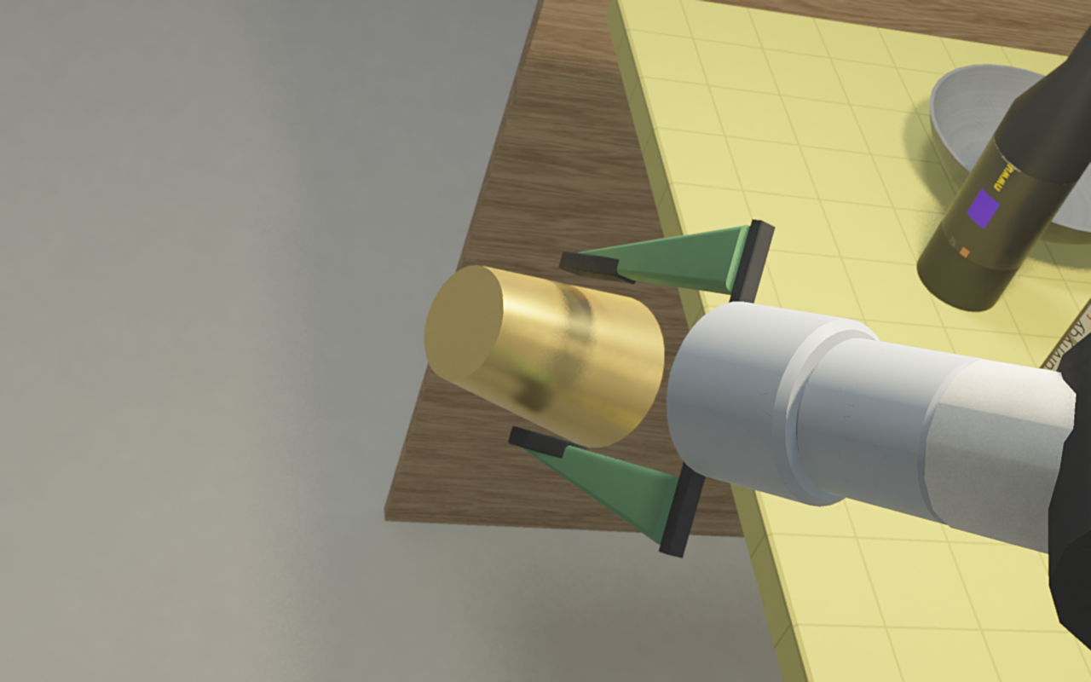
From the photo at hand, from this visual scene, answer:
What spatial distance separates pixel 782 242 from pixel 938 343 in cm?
12.2

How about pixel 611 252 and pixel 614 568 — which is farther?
pixel 614 568

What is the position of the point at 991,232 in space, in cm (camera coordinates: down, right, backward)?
(-6.9, 28.5, -95.8)

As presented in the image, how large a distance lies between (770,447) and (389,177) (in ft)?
6.108

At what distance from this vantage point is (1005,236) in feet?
3.138

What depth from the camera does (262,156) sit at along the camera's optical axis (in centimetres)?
228.7

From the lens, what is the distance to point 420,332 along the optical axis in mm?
2119

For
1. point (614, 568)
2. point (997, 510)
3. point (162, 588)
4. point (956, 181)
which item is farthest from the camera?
point (614, 568)

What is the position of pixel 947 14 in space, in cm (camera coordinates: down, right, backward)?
(-30.6, 37.7, -140.5)

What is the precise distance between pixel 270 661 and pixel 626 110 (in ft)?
2.469

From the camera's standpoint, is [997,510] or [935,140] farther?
[935,140]

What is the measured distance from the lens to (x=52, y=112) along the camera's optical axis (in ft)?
7.322

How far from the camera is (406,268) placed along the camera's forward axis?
7.217 ft

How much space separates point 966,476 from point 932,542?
0.403m

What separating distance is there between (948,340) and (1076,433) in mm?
552

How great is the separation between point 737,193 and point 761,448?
20.79 inches

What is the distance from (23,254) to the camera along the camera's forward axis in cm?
202.7

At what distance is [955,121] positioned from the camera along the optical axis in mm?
1127

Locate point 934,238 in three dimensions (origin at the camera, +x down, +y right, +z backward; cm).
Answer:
(-6.9, 26.0, -100.2)

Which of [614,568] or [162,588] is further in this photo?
[614,568]

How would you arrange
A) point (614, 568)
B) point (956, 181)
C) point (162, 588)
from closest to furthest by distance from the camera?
point (956, 181) < point (162, 588) < point (614, 568)

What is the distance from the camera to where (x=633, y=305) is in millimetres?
675

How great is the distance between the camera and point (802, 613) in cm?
79.2
